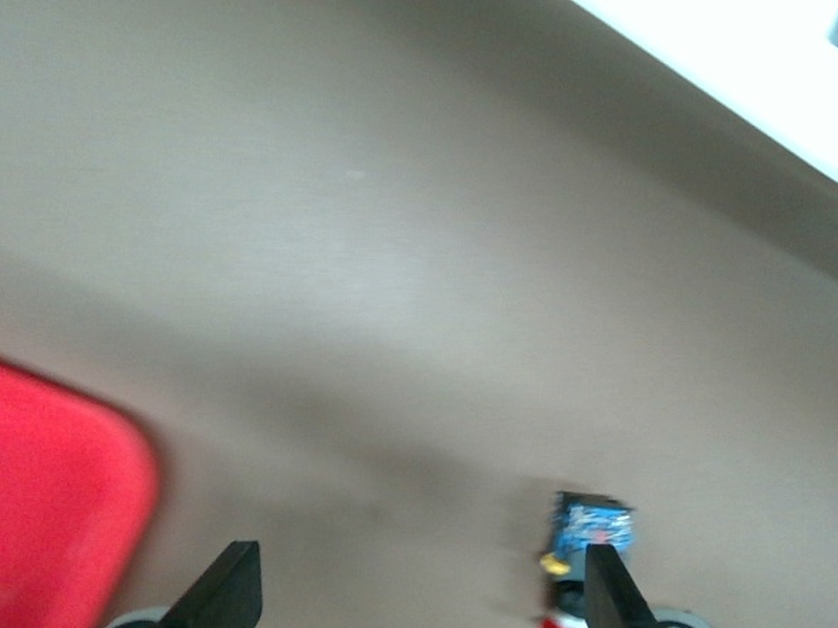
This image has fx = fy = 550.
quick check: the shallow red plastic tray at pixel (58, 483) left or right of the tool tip left
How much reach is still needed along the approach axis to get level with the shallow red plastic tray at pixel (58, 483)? 0.090 meters
